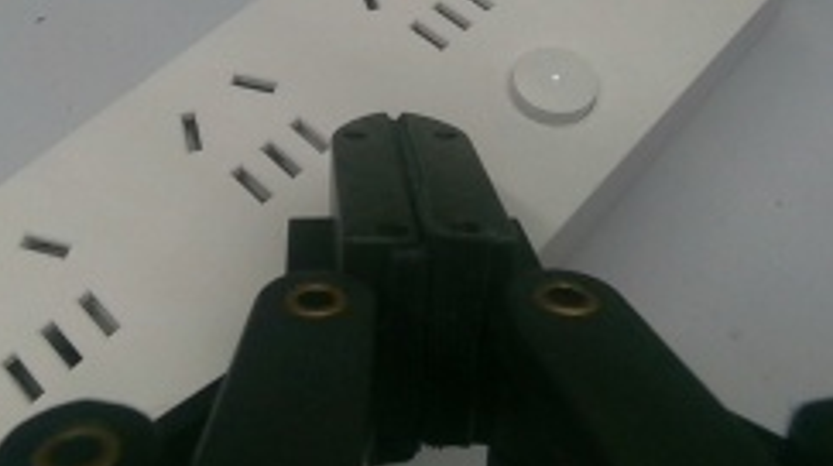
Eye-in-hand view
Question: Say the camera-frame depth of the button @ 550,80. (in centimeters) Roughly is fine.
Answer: ~12 centimeters.

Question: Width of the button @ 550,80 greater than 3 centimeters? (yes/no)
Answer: No.

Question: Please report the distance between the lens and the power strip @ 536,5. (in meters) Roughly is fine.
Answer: ~0.13 meters.

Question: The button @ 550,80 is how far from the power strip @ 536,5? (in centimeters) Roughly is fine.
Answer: ~2 centimeters.

